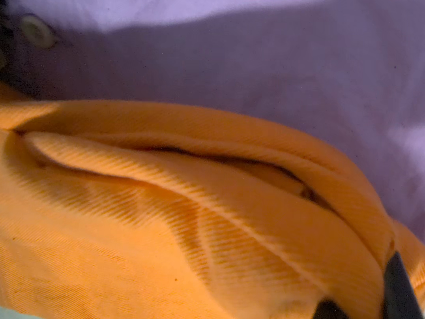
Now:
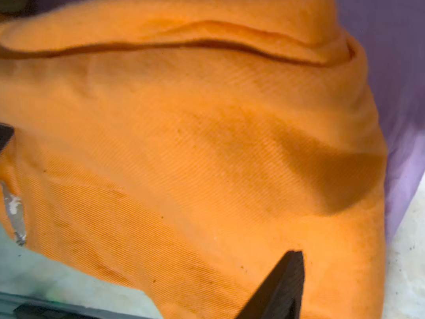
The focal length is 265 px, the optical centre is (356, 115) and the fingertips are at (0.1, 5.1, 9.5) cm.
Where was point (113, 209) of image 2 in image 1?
[109, 270]
